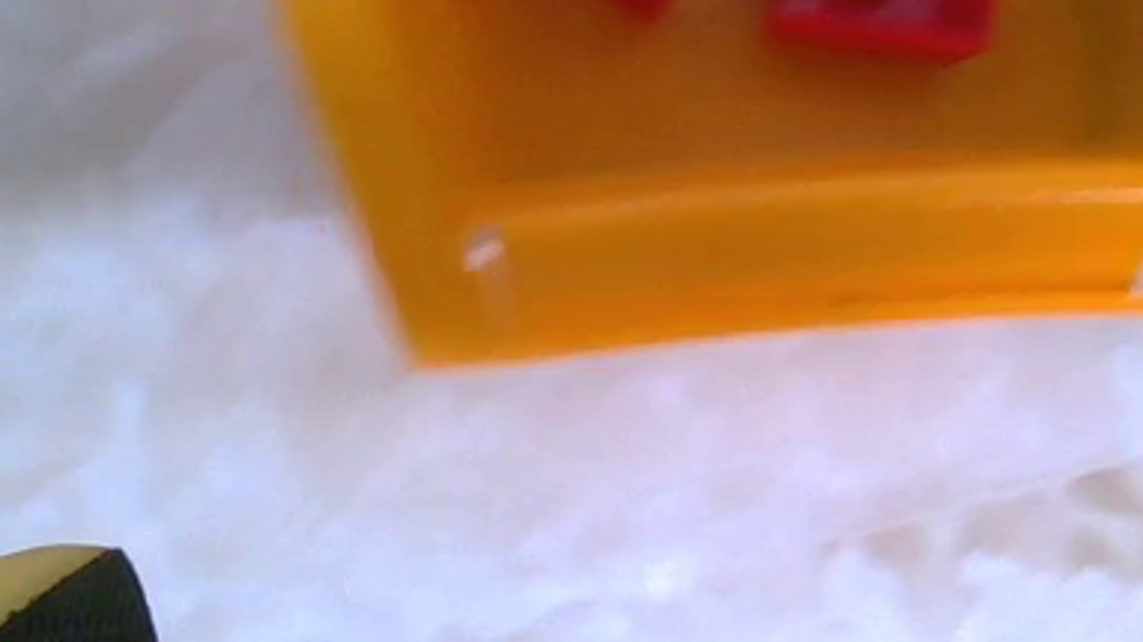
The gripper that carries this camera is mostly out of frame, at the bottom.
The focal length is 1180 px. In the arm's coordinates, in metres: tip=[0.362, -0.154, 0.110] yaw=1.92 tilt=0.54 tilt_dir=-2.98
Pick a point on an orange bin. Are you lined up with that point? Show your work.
Orange bin: pixel (762, 249)
Where the gripper would land: (653, 441)
Gap right in the picture ≈ 0.011 m
Gap up in the picture ≈ 0.031 m
Picture right, in the arm's axes = (cos(yaw), sin(yaw)) = (cos(1.92), sin(1.92)) = (-0.342, 0.940)
Picture up, in the arm's axes = (-sin(yaw), cos(yaw)) = (-0.940, -0.342)
Move = gap right · picture right + gap up · picture up = 0.011 · (-0.342, 0.940) + 0.031 · (-0.940, -0.342) = (-0.033, 0.000) m
Goal = tip + move = (0.362, -0.154) + (-0.033, 0.000) = (0.329, -0.154) m
Distance to move = √((-0.033)² + 0.000²) = 0.033 m
Lined up (within 0.02 m)? 0.033 ≥ 0.02, so no
